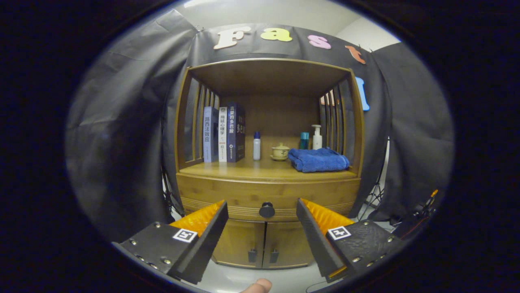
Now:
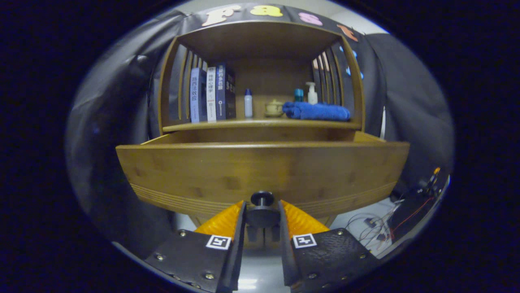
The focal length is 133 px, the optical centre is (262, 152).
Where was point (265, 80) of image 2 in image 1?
[274, 120]
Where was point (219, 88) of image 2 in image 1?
[230, 131]
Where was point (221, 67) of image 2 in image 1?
[232, 109]
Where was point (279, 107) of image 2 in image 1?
[285, 152]
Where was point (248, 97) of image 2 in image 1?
[256, 141]
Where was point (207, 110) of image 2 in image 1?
[219, 152]
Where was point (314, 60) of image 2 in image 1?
[321, 97]
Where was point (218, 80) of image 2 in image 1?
[229, 123]
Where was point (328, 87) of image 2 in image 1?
[332, 127]
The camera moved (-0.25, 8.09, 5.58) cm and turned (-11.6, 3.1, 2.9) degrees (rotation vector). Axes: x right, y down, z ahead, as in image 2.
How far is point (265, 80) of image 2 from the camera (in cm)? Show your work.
Match in image 1: (274, 120)
Lens distortion: too large to triangulate
Depth by eye ≈ 55.9 cm
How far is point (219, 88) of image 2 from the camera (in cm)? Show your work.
Match in image 1: (230, 131)
Lens distortion: too large to triangulate
Depth by eye ≈ 41.6 cm
